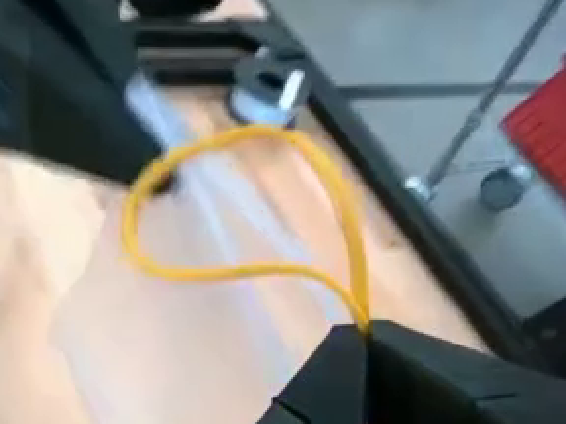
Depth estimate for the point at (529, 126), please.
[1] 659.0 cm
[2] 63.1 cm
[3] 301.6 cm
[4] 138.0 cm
4
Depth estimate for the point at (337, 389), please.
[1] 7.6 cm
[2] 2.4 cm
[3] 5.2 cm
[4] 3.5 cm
1
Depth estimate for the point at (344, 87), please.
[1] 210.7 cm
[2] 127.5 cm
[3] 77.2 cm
1
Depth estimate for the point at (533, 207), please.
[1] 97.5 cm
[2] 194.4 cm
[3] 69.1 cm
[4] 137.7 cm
2
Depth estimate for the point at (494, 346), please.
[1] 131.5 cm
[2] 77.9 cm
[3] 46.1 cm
3
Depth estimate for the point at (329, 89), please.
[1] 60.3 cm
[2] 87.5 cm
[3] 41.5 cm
1
